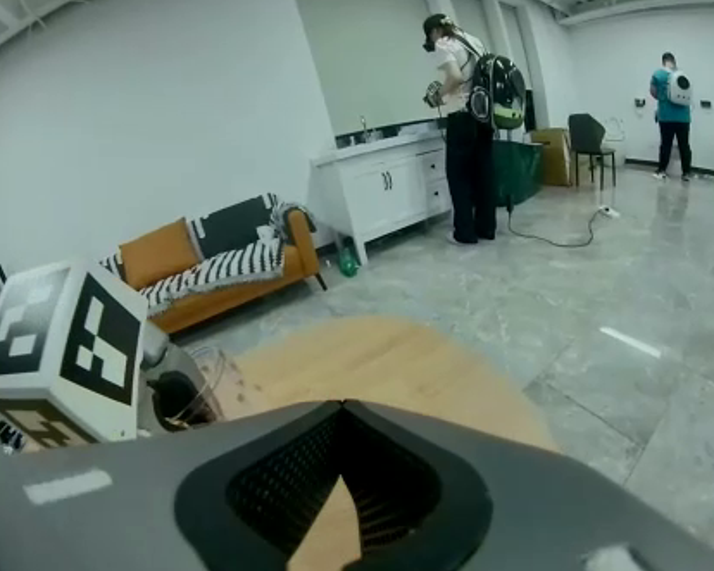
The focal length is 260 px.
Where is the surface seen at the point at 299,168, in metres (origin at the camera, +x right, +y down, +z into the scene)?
(-0.435, -0.892, 1.836)

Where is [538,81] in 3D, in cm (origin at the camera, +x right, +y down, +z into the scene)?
(254.3, -273.9, 258.4)

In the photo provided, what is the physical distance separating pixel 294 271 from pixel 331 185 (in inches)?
27.60

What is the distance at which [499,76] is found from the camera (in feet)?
3.507

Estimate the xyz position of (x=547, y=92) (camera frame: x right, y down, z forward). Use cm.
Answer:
(266.2, -259.9, 260.5)

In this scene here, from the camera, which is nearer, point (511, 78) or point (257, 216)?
point (511, 78)

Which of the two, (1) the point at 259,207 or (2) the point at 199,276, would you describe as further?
(1) the point at 259,207

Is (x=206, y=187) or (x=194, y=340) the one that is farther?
(x=206, y=187)

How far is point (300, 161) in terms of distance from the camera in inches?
71.73

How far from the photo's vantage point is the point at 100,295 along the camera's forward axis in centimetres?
9.5

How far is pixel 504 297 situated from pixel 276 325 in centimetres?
115.1

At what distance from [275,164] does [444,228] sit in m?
1.414

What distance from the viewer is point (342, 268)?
1.762m

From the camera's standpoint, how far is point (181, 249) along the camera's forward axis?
4.836 ft

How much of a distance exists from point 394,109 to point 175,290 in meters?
2.294

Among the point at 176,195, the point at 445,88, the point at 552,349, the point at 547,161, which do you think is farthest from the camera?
the point at 547,161

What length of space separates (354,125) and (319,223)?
91.3 cm

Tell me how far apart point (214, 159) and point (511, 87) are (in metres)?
1.909

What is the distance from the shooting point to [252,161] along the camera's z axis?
167.6 centimetres

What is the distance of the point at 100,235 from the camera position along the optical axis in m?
1.371

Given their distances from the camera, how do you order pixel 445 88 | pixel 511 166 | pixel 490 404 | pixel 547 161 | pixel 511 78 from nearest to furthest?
pixel 490 404 < pixel 511 78 < pixel 445 88 < pixel 511 166 < pixel 547 161

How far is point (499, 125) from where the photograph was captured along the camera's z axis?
1211mm

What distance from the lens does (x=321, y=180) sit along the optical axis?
1.826m
